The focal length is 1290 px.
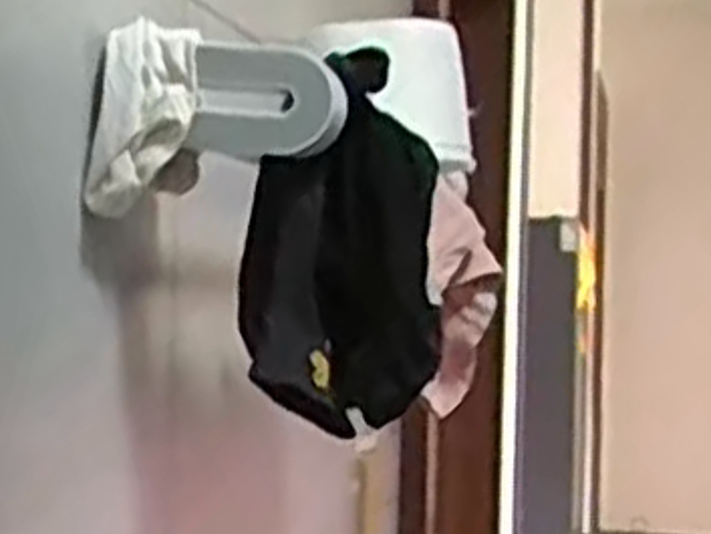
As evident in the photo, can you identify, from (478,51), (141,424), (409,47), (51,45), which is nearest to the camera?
(51,45)

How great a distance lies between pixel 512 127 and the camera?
2.348 m

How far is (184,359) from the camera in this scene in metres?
0.768

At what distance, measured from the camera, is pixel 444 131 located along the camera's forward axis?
3.068ft

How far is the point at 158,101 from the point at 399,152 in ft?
0.406

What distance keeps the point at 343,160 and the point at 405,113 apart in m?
0.278

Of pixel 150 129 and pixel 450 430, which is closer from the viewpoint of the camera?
pixel 150 129

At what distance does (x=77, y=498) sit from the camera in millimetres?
625

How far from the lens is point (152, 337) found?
72.4cm

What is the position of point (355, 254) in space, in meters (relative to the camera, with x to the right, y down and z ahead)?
(0.000, -0.006, 0.651)

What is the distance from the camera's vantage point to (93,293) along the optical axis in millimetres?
639

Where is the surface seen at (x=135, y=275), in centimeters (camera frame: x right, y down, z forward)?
(-11.8, 0.4, 69.1)

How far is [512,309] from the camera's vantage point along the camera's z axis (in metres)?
2.470

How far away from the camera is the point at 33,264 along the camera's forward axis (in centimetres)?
58.6

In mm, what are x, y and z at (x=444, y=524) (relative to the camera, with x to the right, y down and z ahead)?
(159, 464, 2330)

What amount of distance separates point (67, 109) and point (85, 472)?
179 millimetres

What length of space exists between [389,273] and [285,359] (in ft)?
0.219

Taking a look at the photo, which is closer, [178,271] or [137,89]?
[137,89]

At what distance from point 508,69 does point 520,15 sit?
0.100 metres

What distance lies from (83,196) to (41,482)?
0.135m

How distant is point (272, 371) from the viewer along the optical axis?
0.628m

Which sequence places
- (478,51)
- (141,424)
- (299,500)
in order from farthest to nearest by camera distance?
(478,51) → (299,500) → (141,424)

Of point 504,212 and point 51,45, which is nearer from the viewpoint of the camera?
point 51,45
